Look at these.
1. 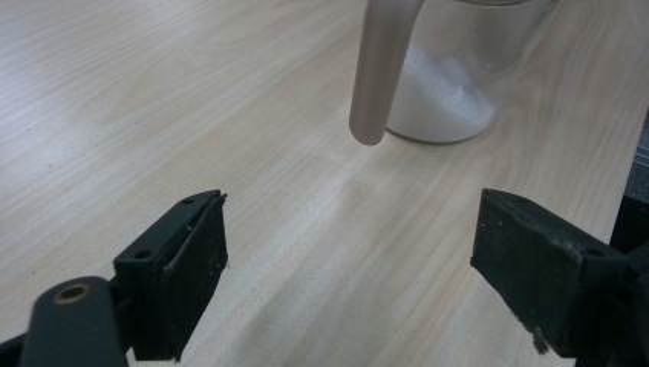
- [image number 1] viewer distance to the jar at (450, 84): 15.5 cm
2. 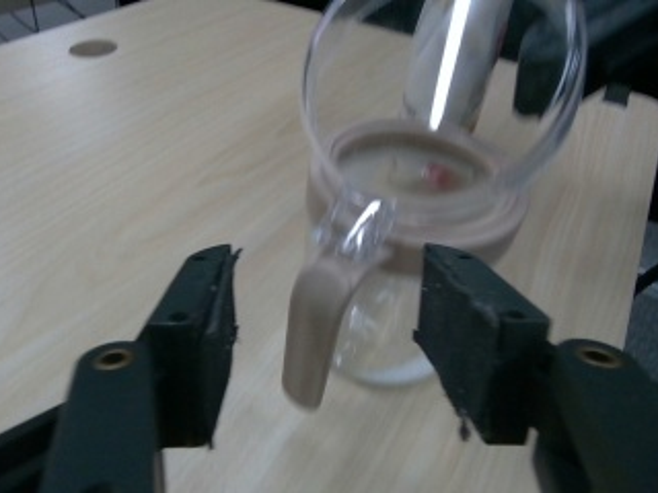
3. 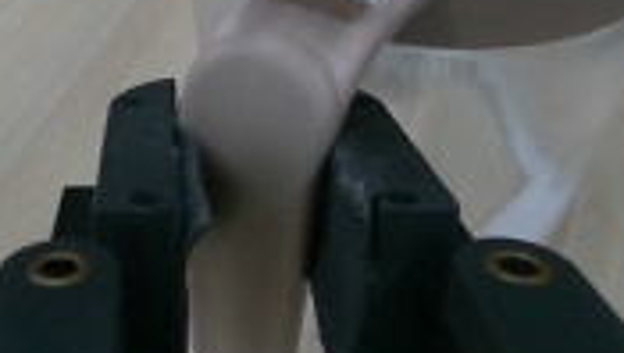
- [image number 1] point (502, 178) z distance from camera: 17.1 cm
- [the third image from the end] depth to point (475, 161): 17.7 cm
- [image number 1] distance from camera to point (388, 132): 18.9 cm
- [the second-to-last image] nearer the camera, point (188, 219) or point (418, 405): Point (418, 405)
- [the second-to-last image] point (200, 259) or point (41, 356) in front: Point (200, 259)
